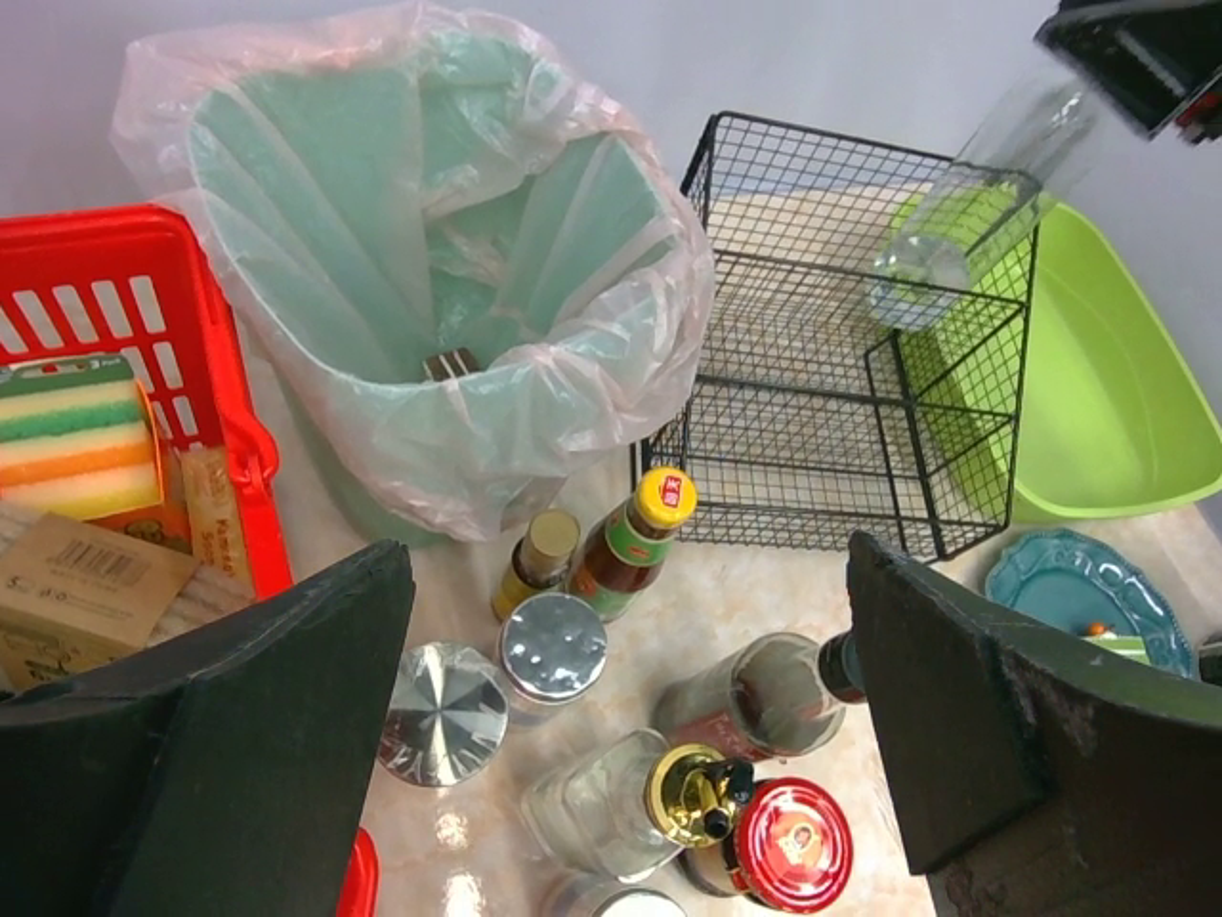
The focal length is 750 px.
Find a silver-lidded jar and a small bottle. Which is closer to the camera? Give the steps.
Silver-lidded jar: at (554, 639), depth ≈ 39.7 cm
Small bottle: at (621, 558), depth ≈ 44.8 cm
Comparison: 39.7 < 44.8
Answer: silver-lidded jar
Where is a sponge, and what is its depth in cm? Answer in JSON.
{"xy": [79, 447], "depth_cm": 39.0}
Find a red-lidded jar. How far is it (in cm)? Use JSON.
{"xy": [787, 858], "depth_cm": 38.8}
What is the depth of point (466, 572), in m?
0.55
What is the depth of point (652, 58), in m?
0.64
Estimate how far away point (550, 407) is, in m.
0.34
